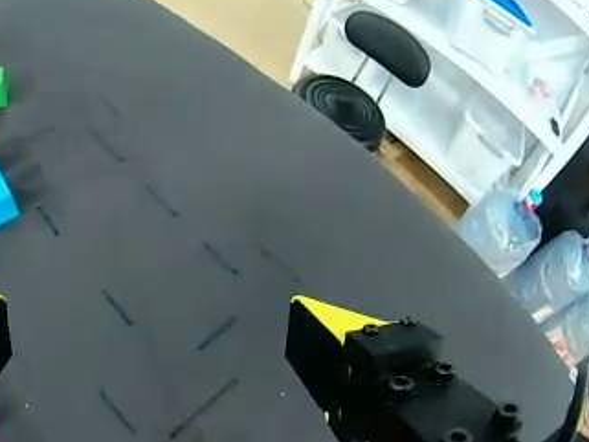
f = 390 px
Need depth of the point at (x=336, y=367) from the camera. Spell it out. ninety millimetres
Say which is nearer to the lens: the point at (x=290, y=246) or the point at (x=325, y=24). the point at (x=290, y=246)
Give the 3D distance separating the point at (x=294, y=261) and the point at (x=336, y=367). Spell it out. two hundred twenty-five millimetres
